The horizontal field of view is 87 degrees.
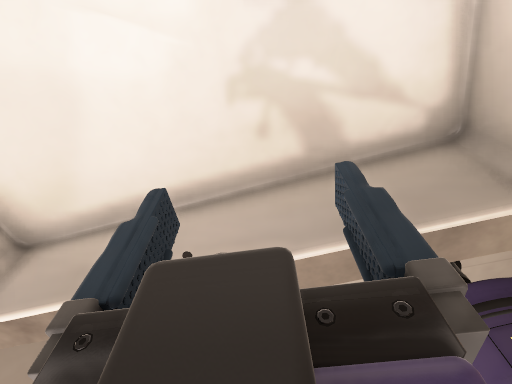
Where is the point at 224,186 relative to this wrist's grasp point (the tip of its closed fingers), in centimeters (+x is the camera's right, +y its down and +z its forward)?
(-3.7, -0.9, 18.3)

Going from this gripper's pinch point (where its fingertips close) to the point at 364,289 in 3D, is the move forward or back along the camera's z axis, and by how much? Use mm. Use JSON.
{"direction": "back", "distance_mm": 90}

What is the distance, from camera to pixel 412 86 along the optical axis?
278 mm

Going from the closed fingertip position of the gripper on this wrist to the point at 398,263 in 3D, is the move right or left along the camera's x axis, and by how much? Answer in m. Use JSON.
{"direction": "right", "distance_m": 0.047}

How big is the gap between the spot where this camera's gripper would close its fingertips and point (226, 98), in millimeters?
162

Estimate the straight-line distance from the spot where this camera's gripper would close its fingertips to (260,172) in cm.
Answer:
17.4

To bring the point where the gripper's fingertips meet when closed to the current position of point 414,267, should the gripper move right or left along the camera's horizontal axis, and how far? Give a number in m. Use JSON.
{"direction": "right", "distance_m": 0.050}

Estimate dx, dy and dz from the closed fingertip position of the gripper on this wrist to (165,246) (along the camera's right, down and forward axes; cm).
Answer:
(-4.6, 2.7, -1.6)

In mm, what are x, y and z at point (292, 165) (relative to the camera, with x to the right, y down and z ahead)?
(44, -32, 326)

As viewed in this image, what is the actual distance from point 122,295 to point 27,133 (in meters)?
0.309

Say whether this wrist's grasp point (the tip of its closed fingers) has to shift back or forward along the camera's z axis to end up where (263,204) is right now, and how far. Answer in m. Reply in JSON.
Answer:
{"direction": "forward", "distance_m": 0.152}

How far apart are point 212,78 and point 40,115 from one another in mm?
191

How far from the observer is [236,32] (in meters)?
0.251

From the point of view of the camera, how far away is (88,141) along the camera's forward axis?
30.7 centimetres

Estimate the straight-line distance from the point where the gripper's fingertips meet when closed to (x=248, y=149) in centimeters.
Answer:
16.4

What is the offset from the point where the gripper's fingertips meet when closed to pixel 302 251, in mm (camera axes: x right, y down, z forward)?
(43, 50, 79)

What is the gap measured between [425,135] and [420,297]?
0.984 ft

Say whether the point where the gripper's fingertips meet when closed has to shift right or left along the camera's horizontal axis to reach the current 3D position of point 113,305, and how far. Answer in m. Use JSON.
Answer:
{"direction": "left", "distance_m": 0.047}

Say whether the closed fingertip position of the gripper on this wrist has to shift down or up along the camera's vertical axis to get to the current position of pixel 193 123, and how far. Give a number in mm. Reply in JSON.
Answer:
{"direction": "up", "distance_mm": 77}

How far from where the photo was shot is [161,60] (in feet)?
0.863
